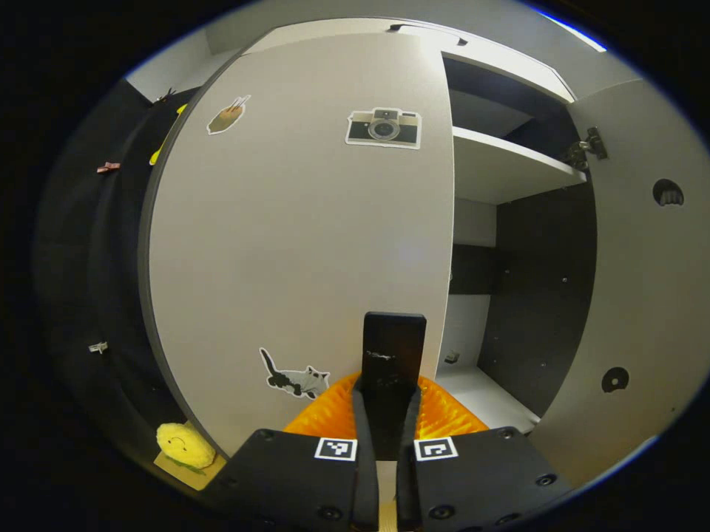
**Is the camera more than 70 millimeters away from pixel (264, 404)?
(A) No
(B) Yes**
B

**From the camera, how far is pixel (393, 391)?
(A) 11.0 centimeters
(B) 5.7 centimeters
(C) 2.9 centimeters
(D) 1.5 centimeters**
A

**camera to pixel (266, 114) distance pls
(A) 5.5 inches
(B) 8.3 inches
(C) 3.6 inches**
A

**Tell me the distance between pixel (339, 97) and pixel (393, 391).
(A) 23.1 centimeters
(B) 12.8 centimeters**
A

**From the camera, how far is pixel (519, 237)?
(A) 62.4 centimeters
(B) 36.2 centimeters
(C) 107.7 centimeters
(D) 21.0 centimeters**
B

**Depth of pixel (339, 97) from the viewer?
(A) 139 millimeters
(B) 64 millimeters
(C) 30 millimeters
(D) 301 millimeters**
A

